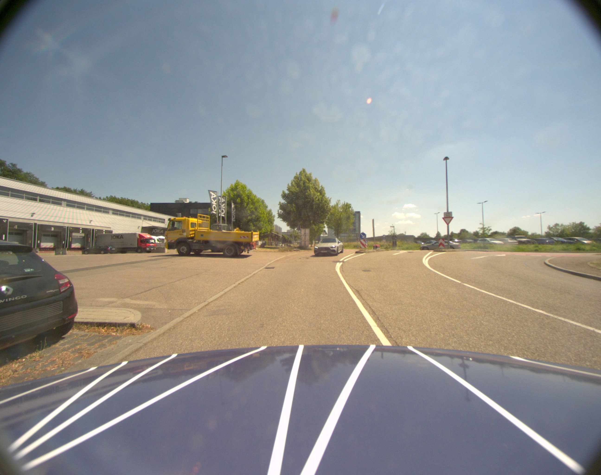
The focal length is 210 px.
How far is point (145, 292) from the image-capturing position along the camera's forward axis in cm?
635

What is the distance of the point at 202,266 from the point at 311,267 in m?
5.86

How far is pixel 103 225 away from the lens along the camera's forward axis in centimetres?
3883

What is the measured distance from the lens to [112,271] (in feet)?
29.6

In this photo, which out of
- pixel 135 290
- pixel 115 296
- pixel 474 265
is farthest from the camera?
pixel 474 265

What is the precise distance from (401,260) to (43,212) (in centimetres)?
4650

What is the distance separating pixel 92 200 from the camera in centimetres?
3680

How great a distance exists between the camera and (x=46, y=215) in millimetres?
30467

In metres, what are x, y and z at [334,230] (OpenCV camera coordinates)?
(6.79, -1.90, 43.93)

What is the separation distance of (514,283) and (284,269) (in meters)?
8.86

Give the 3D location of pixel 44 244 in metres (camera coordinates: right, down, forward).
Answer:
(-37.05, 0.61, 30.40)

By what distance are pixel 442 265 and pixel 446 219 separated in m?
10.1

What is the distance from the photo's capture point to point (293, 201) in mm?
27002

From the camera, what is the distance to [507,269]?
9.39 m

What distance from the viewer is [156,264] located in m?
11.6

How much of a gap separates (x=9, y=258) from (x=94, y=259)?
16.7 meters

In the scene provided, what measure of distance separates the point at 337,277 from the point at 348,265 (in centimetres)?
354

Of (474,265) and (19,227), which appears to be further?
(19,227)

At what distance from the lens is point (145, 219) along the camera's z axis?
1931 inches

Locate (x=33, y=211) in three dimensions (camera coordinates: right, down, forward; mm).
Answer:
(-36877, -3827, 29002)

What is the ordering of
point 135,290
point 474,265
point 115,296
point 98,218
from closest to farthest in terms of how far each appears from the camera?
point 115,296
point 135,290
point 474,265
point 98,218

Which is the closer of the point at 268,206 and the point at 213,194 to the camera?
the point at 213,194

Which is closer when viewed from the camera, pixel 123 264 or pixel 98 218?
pixel 123 264
